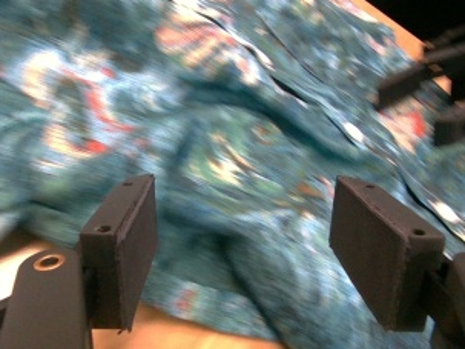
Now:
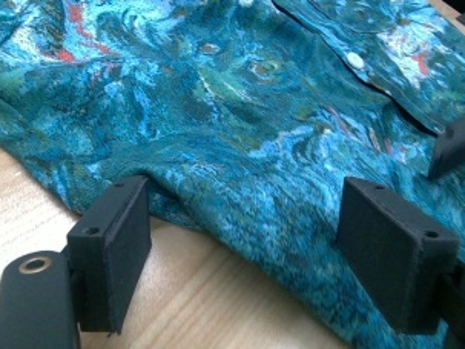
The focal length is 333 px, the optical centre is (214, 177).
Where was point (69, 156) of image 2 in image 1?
hidden
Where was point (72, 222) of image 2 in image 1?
hidden
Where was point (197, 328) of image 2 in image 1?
out of view
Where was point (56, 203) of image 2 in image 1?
hidden
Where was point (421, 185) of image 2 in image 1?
hidden
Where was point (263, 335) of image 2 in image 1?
out of view
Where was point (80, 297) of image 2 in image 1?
on the gripper
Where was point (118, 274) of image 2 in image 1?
on the gripper
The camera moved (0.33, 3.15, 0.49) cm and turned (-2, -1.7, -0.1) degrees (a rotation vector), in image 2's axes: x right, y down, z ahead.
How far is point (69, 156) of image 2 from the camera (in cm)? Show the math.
In image 1: hidden, so can't triangulate
Depth by eye: about 10.8 cm
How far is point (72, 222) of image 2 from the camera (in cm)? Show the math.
In image 1: hidden, so can't triangulate
Depth by eye: about 10.2 cm
